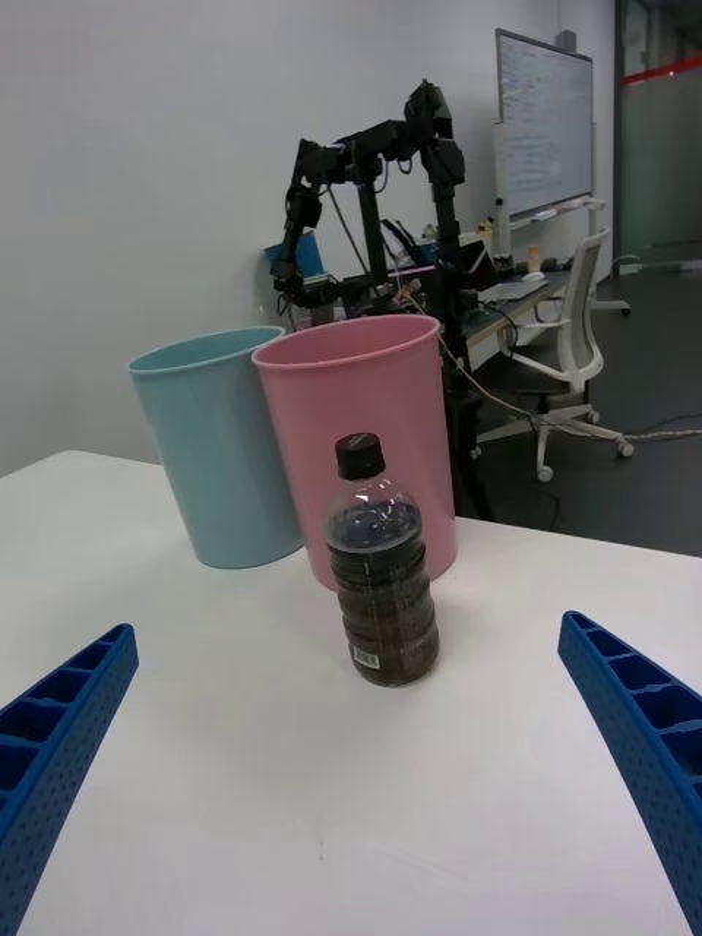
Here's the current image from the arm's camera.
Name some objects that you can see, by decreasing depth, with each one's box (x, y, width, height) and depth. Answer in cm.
whiteboard: [497, 31, 97, 185]; 345.9 cm
white office chair: [475, 230, 158, 253]; 229.2 cm
light blue bin: [129, 326, 174, 243]; 52.5 cm
pink bin: [253, 314, 205, 274]; 43.7 cm
plastic bottle: [325, 433, 114, 253]; 37.3 cm

